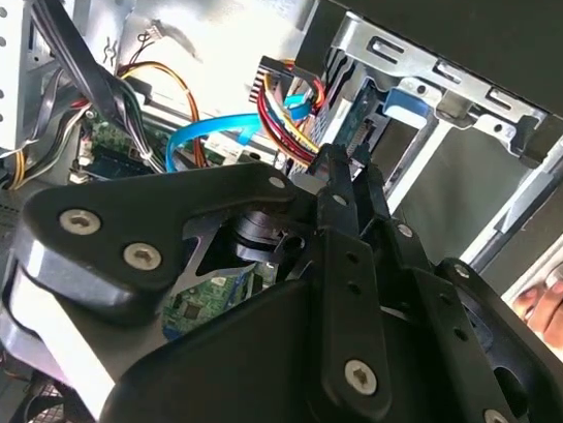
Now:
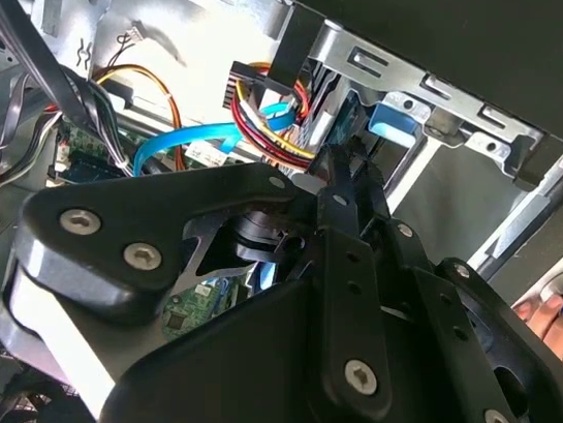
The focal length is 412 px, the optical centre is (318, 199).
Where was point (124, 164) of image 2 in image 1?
[148, 156]
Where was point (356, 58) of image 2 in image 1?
[375, 46]
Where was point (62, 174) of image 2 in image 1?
[86, 167]
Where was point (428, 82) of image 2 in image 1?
[440, 67]
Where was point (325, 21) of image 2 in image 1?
[347, 12]
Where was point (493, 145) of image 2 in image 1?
[499, 126]
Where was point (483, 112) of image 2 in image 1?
[491, 94]
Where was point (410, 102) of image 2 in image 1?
[423, 87]
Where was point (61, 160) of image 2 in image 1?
[84, 155]
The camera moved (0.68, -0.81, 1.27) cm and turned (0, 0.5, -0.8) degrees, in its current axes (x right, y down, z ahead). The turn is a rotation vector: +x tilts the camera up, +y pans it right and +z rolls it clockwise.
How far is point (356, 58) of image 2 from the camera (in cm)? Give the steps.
Same point in image 1: (375, 46)
Lens distortion: small
Corrected for the turn = (375, 46) rotated by (0, -0.5, 0.8) degrees = (373, 47)
Shift in x = 373 - 356 = 17 px
Pixels from centre = 373 - 318 = 55 px
Depth = (focal length × move right - pixels from centre × move ahead) / shift = (412 × 0.68 - 55 × 1.27) / 17 = (280.16 - 69.85) / 17 = 210.31 / 17 = 12.4 cm
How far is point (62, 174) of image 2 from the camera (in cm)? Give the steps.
Same point in image 1: (86, 167)
Lens distortion: small
Corrected for the turn = (86, 167) rotated by (0, -0.5, 0.8) degrees = (82, 164)
Shift in x = 82 - 62 = 20 px
Pixels from centre = 82 - 318 = -236 px
Depth = (focal length × move right - pixels from centre × move ahead) / shift = (412 × 0.68 - (-236) × 1.27) / 20 = (280.16 - (-299.72)) / 20 = 579.88 / 20 = 29.0 cm
